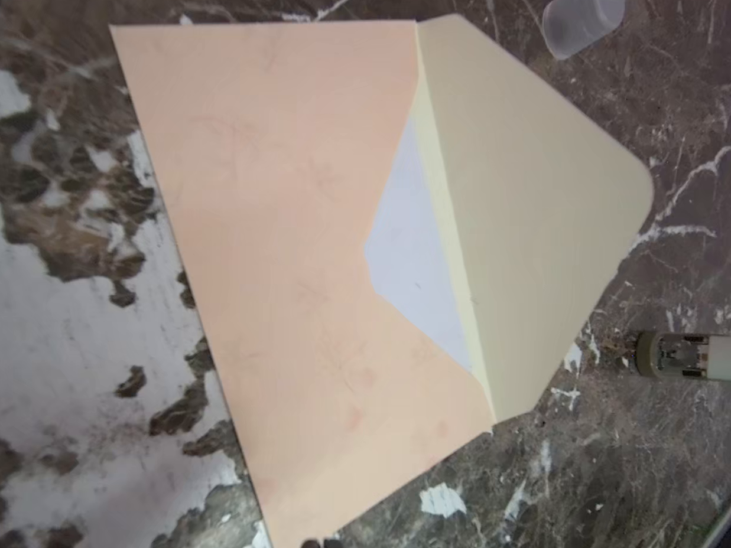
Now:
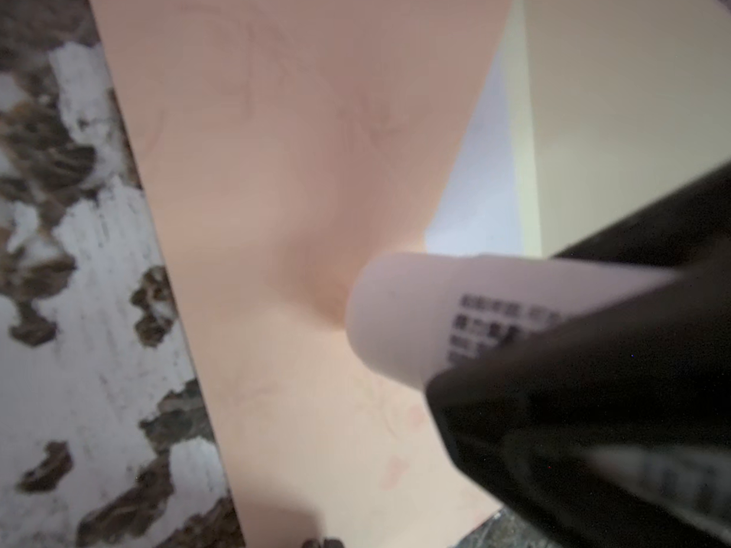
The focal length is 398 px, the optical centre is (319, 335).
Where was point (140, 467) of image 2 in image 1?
[186, 386]
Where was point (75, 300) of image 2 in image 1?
[145, 279]
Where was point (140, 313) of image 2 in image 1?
[183, 287]
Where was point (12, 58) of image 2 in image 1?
[108, 142]
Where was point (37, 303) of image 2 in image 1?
[124, 281]
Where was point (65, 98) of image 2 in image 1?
[136, 161]
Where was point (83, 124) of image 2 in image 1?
[147, 175]
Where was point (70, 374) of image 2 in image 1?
[143, 324]
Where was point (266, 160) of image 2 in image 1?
[257, 188]
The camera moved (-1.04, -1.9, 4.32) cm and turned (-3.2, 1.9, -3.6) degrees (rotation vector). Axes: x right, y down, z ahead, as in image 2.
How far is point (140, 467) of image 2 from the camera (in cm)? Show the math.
Same point in image 1: (186, 386)
Lens distortion: small, but non-square pixels can throw off triangulation
Depth by eye ≈ 7.8 cm
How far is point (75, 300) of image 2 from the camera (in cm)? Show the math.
Same point in image 1: (145, 279)
Lens distortion: small
Corrected for the turn = (145, 279) rotated by (3.2, -1.9, 3.6) degrees = (132, 244)
Parallax in x = 132 - 75 = 57 px
Pixels from centre = 132 - 319 = -187 px
Depth = (focal length · move right - pixels from centre · move ahead) / parallax = (398 · (-1.04) - (-187) · 4.32) / 57 = (-413.92 - (-807.84)) / 57 = 393.92 / 57 = 6.9 cm
